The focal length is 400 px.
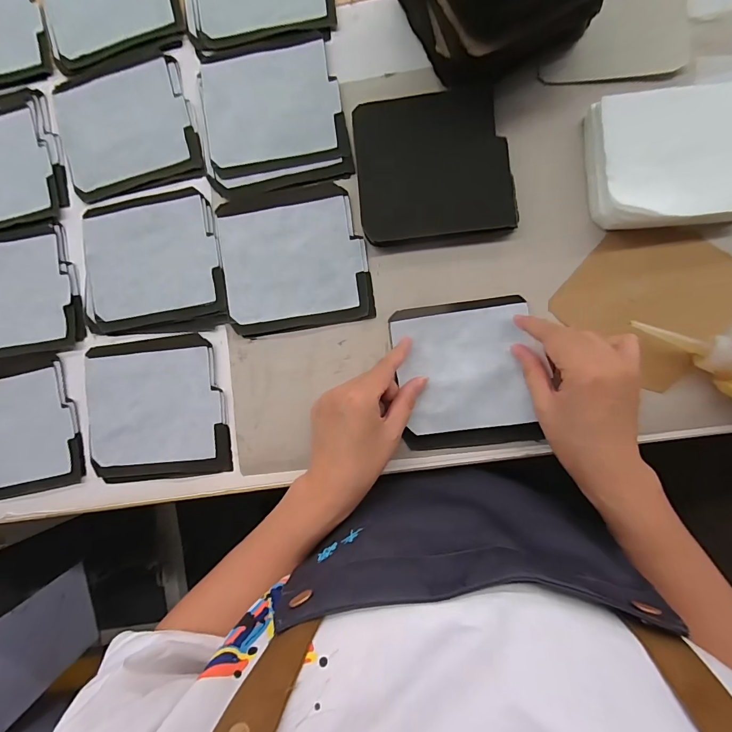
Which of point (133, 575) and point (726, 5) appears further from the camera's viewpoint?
point (133, 575)

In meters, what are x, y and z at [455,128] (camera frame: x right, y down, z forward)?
(0.084, -0.223, 0.371)

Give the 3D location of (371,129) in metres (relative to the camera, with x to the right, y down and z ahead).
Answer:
(0.005, -0.218, 0.365)

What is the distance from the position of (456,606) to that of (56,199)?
509 millimetres

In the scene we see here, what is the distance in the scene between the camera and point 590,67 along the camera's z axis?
36.1 centimetres

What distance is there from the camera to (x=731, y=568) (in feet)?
1.941

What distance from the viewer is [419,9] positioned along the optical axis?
35.4cm

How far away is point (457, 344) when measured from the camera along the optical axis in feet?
1.198

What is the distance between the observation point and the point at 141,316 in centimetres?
39.6

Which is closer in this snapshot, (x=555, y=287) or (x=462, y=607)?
(x=462, y=607)

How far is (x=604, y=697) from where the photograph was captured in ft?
0.621

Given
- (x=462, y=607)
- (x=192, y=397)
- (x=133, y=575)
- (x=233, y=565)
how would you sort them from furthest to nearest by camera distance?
1. (x=133, y=575)
2. (x=192, y=397)
3. (x=233, y=565)
4. (x=462, y=607)

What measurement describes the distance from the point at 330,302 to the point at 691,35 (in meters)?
0.399

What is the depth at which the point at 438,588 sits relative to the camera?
0.741 ft

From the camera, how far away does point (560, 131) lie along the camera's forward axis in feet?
1.195

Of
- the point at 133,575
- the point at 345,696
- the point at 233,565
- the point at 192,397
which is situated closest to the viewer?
the point at 345,696

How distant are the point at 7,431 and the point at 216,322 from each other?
0.253m

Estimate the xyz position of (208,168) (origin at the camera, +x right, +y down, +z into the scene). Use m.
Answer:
(-0.156, -0.195, 0.391)

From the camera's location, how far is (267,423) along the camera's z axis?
14.85 inches

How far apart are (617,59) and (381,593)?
48.1 cm

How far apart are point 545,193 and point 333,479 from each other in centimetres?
31.8

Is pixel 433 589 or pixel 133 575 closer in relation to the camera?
pixel 433 589

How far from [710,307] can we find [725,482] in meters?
0.417
